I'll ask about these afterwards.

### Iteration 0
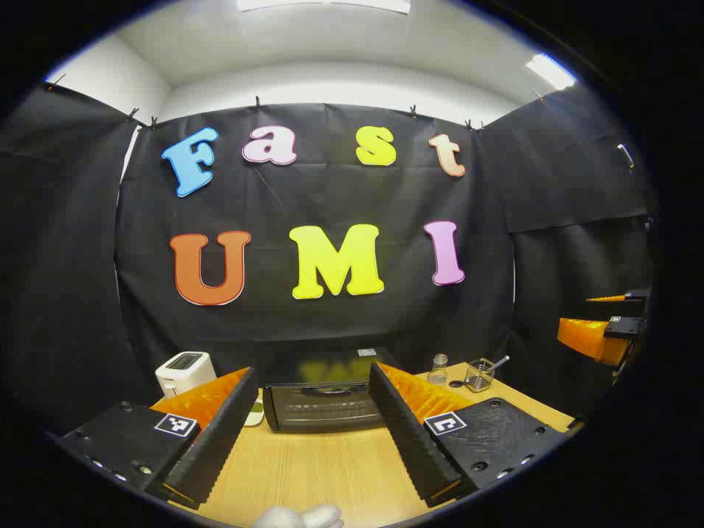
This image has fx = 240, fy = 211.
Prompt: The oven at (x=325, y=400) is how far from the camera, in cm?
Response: Looking through the camera, the oven at (x=325, y=400) is about 43.1 cm away.

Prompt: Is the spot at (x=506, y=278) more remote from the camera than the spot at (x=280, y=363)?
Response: yes

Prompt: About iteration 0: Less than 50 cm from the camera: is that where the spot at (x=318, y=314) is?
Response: no

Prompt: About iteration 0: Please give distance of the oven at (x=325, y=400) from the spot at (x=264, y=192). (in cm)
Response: Between the oven at (x=325, y=400) and the spot at (x=264, y=192), the distance is 81.0 cm.


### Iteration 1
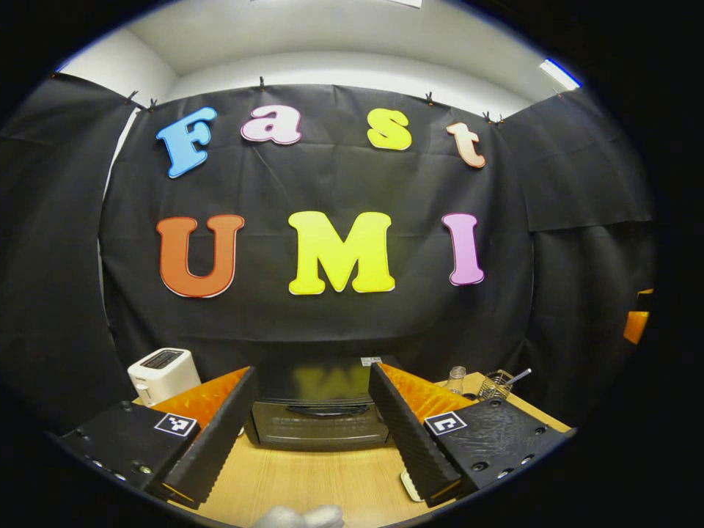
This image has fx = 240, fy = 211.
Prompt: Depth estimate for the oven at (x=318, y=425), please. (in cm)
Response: The oven at (x=318, y=425) appears at a camera distance of 35.1 cm.


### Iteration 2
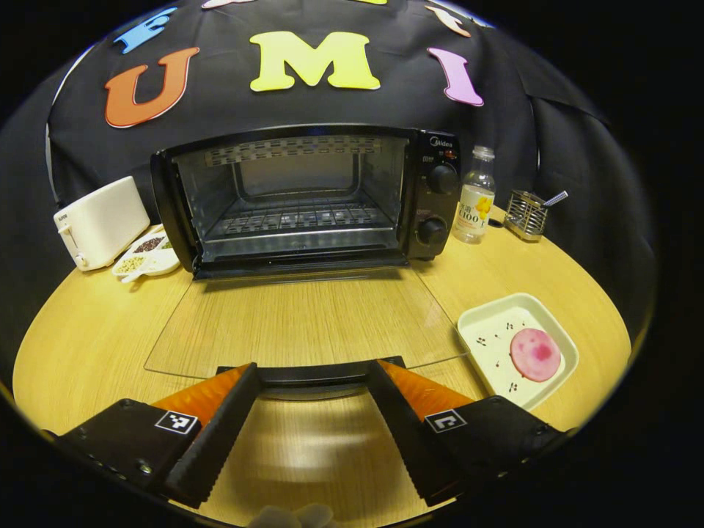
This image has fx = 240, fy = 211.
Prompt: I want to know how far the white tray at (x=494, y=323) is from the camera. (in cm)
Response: Judging by eye, the white tray at (x=494, y=323) is 22.1 cm from the camera.

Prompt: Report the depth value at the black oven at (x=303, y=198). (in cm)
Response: The depth of the black oven at (x=303, y=198) is 39.9 cm.


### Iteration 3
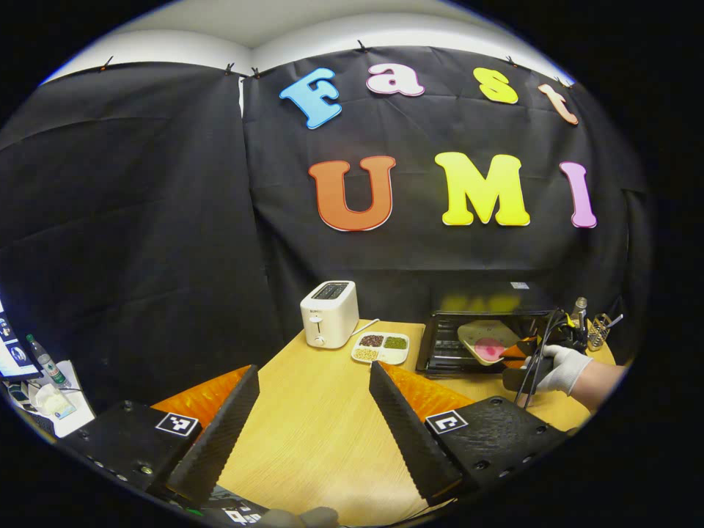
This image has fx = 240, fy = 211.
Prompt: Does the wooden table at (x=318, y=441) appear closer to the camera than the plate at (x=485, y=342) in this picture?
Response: yes

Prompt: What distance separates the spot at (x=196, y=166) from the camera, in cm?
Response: The distance between the camera and the spot at (x=196, y=166) comes out to 56.9 cm.


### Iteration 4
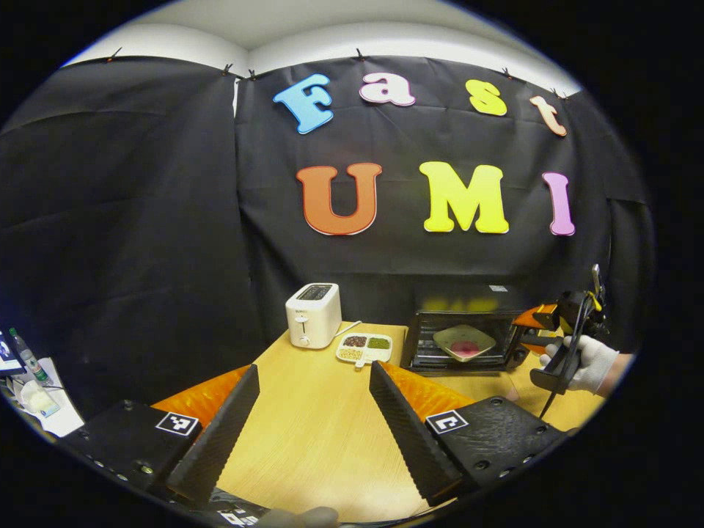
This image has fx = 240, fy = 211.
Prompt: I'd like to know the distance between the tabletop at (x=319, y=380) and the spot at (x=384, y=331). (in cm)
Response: The Euclidean distance from the tabletop at (x=319, y=380) to the spot at (x=384, y=331) measures 32.5 cm.

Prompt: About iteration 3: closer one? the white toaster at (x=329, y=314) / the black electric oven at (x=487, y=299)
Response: In the depth comparison of the white toaster at (x=329, y=314) and the black electric oven at (x=487, y=299), the closer one is the black electric oven.

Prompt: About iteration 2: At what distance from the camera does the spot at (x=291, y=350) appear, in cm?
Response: Judging by eye, the spot at (x=291, y=350) is 19.0 cm from the camera.

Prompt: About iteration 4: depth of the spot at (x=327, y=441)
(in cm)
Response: Judging by eye, the spot at (x=327, y=441) is 31.2 cm from the camera.

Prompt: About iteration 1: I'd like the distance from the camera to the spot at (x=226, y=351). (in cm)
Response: The spot at (x=226, y=351) lies at roughly 60.7 cm from the camera.

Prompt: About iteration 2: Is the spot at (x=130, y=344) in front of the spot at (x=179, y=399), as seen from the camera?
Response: no

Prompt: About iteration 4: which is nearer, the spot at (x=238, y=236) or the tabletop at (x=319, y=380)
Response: Between the spot at (x=238, y=236) and the tabletop at (x=319, y=380), the lens is nearest to the tabletop at (x=319, y=380).

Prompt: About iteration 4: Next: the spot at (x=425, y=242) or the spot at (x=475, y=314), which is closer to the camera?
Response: Between the spot at (x=475, y=314) and the spot at (x=425, y=242), the nearer to the camera turns out to be the spot at (x=475, y=314).

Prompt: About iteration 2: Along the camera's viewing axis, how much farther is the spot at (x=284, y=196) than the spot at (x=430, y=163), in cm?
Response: The depth of the spot at (x=284, y=196) exceeds that of the spot at (x=430, y=163) by 18.4 cm.

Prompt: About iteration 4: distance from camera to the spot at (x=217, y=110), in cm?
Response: The picture puts the spot at (x=217, y=110) at a depth of 59.3 cm.

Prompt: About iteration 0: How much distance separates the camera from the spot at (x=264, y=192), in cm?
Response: The estimated depth of the spot at (x=264, y=192) from the camera is 81.7 cm.

